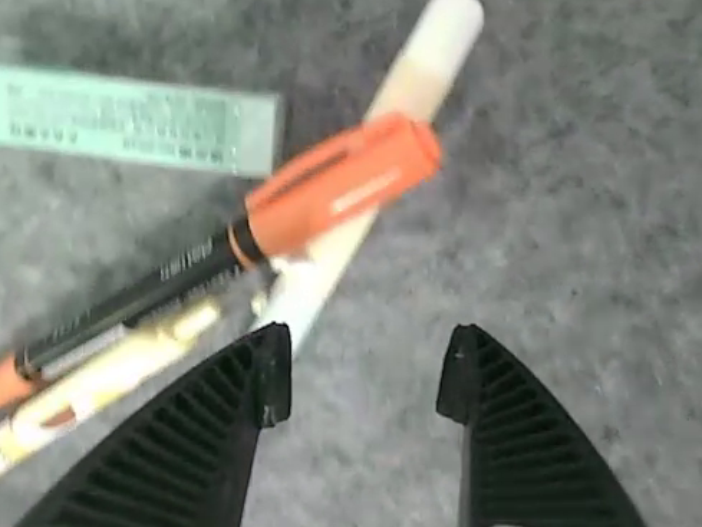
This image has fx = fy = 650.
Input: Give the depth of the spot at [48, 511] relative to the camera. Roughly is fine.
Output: 0.08 m
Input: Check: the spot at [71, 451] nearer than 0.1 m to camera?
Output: no
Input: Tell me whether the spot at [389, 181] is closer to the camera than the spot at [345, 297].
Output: yes
